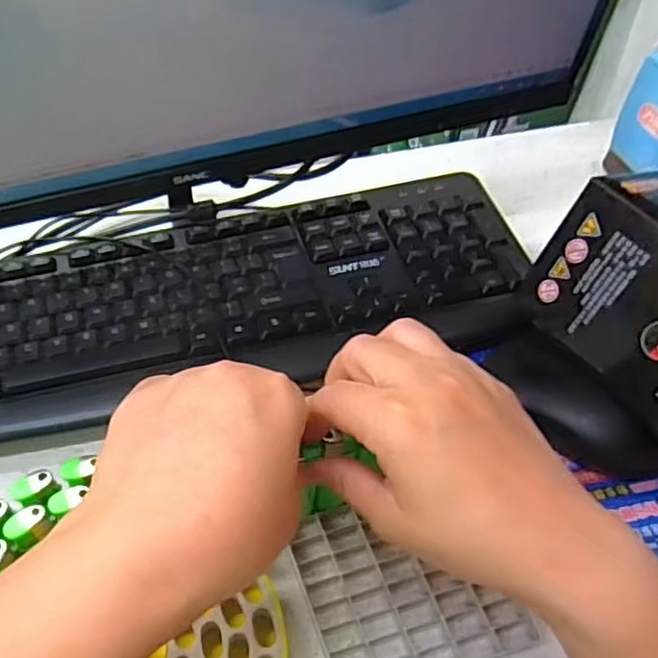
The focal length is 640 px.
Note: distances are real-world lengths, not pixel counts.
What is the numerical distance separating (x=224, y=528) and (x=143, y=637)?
0.039 metres

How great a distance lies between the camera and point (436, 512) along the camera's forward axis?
0.746 ft

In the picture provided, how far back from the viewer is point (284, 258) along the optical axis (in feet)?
1.471

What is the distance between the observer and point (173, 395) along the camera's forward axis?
212mm

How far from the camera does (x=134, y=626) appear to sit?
160 millimetres

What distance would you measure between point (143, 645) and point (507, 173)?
1.734 ft

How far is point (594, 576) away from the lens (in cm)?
22.3

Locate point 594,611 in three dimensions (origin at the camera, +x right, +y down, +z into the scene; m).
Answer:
(0.089, 0.098, 0.220)

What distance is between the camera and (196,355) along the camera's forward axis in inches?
15.27

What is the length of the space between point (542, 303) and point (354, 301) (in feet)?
0.365

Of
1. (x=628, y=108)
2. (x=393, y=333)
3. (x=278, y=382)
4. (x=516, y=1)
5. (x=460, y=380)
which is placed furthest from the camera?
(x=628, y=108)

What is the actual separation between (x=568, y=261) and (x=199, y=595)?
0.301m

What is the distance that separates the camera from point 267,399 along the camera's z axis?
21.2 cm

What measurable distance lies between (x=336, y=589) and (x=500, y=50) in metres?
0.322

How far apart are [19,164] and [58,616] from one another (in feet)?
0.881

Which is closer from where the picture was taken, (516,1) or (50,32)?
(50,32)

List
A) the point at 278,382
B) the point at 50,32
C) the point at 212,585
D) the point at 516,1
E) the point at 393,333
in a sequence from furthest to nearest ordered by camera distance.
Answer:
the point at 516,1, the point at 50,32, the point at 393,333, the point at 278,382, the point at 212,585

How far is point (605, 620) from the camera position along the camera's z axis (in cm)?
22.0

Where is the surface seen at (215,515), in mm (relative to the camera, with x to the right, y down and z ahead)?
(-34, 57, 183)

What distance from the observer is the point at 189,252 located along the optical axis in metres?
0.442

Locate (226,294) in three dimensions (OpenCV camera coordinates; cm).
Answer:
(-6.9, -2.0, 41.9)

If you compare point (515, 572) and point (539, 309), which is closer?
point (515, 572)

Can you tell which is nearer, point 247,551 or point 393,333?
point 247,551
